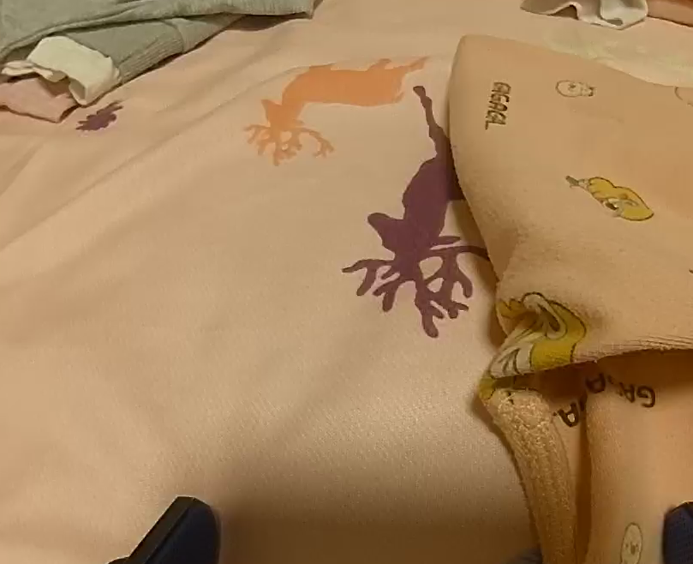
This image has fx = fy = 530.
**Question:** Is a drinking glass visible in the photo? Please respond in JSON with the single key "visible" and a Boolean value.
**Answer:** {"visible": false}

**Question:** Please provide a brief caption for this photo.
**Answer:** Clothing on a deer-print sheet

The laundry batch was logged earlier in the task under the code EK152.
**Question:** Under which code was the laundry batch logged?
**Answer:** The laundry batch was logged under the code EK152.

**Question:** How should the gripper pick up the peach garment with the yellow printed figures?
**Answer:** Pinch a raised fold gently.

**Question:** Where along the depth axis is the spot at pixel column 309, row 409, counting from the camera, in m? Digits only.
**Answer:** 0.111

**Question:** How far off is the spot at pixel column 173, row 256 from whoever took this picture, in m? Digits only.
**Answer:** 0.150

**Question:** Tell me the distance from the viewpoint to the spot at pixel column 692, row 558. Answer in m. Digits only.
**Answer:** 0.067

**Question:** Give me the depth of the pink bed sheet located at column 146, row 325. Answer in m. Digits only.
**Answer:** 0.133

